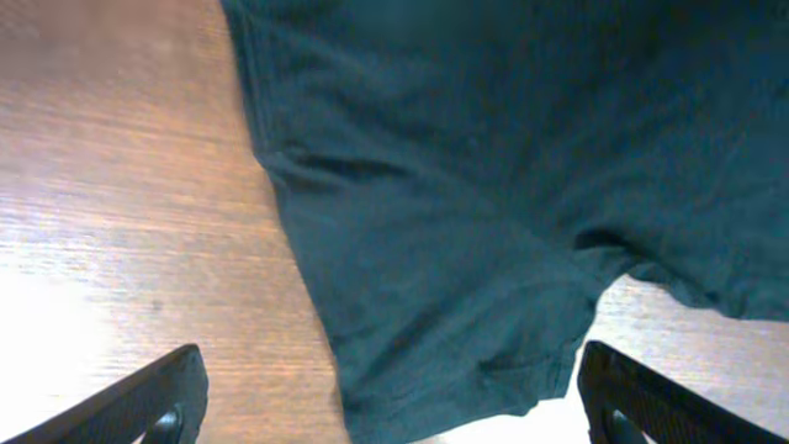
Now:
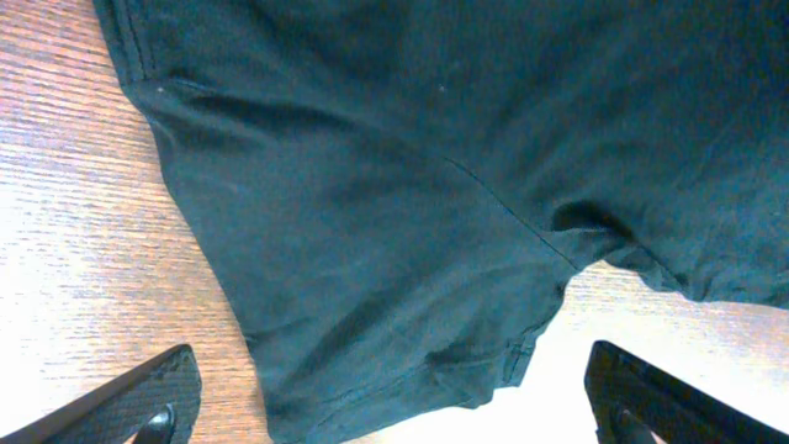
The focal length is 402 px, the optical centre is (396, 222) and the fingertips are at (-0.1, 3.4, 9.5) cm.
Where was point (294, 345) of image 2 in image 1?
[365, 348]
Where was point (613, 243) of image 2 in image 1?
[632, 260]
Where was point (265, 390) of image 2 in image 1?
[342, 388]
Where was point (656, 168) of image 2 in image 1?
[667, 195]
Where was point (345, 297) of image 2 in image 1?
[406, 308]
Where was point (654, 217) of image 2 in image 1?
[672, 238]
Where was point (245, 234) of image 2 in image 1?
[331, 257]
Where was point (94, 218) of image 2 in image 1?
[227, 246]
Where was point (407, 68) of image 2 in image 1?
[446, 129]
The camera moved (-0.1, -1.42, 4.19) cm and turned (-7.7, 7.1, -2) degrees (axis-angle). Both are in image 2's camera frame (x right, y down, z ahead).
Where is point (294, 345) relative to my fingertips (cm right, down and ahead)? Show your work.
Same point in image 1: (365, 348)
Lens distortion: small
With the camera's turn undone = (365, 348) rotated by (7.7, -7.1, 2) degrees = (312, 290)
Shift in y = 290 − 345 = -55 px
Pixels from centre = 290 − 222 = 68 px
Depth = (focal length × move down − pixels from centre × move ahead) ÷ shift = (402 × (-1.42) − 68 × 4.19) ÷ (-55) = (-570.84 − 284.92) ÷ (-55) = -855.76 ÷ (-55) = 15.6 cm
Right of the camera = (x − centre x) × depth ÷ focal length = (294 − 396) × 15.6 ÷ 402 = -4.0 cm
Down from the camera = (y − centre y) × depth ÷ focal length = (345 − 222) × 15.6 ÷ 402 = 4.8 cm
From the fingertips = (right, down, depth) − fingertips = (-4.0, 4.8, 15.6) − (-0.1, 3.4, 9.5) = (-3.9, 1.4, 6.1) cm
Between the fingers? no
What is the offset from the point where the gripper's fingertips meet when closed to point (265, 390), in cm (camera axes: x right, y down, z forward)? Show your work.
Same point in image 1: (342, 388)
Lens distortion: small
With the camera's turn undone = (342, 388) rotated by (7.7, -7.1, 2) degrees = (289, 328)
Shift in y = 328 − 390 = -62 px
Pixels from centre = 328 − 222 = 106 px
Depth = (focal length × move down − pixels from centre × move ahead) ÷ shift = (402 × (-1.42) − 106 × 4.19) ÷ (-62) = (-570.84 − 444.14) ÷ (-62) = -1014.98 ÷ (-62) = 16.4 cm
Right of the camera = (x − centre x) × depth ÷ focal length = (265 − 396) × 16.4 ÷ 402 = -5.3 cm
Down from the camera = (y − centre y) × depth ÷ focal length = (390 − 222) × 16.4 ÷ 402 = 6.9 cm
From the fingertips = (right, down, depth) − fingertips = (-5.3, 6.9, 16.4) − (-0.1, 3.4, 9.5) = (-5.2, 3.5, 6.9) cm
Between the fingers? no
